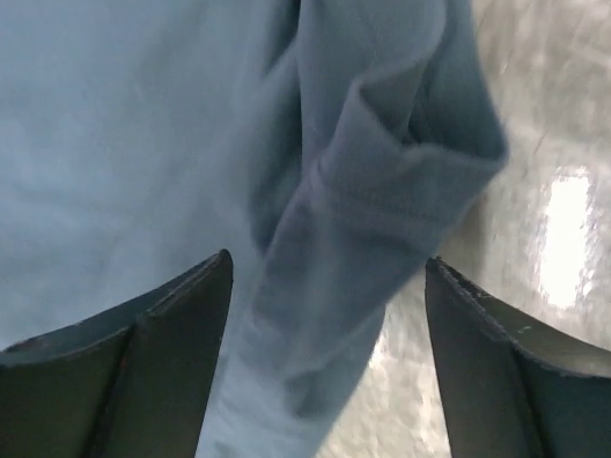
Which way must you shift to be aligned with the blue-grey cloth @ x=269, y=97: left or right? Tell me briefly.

Left, judging by the image.

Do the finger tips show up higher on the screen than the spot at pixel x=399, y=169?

No.

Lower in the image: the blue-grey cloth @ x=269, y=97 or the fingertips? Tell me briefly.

In the image, the fingertips appear lower than the blue-grey cloth @ x=269, y=97.

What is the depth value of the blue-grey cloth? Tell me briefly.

The blue-grey cloth sits about 16.9 centimetres away.

